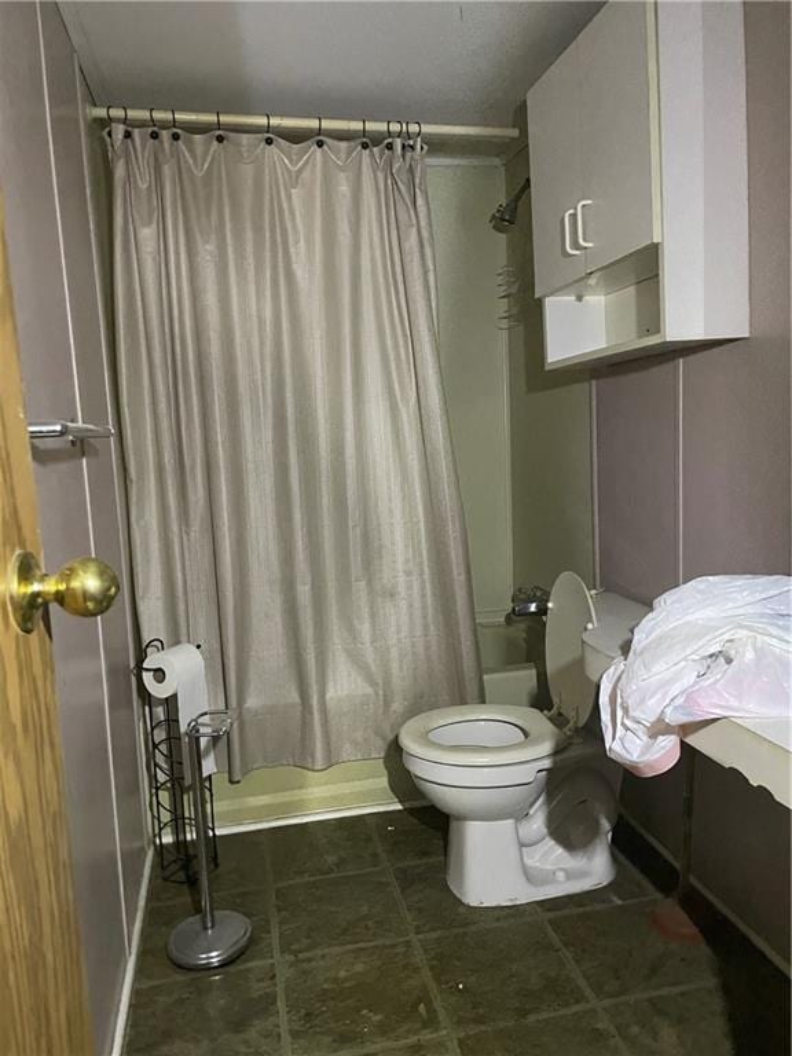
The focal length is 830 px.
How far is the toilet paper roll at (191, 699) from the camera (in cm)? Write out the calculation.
Edges: (189, 643), (204, 777)
True size ≈ 33.5 cm
Size in the image = √((204 - 189)² + (777 - 643)²) = 135 px
Depth = focal length × true size / size in the image = 830 × 33.5 / 135 = 206.0 cm
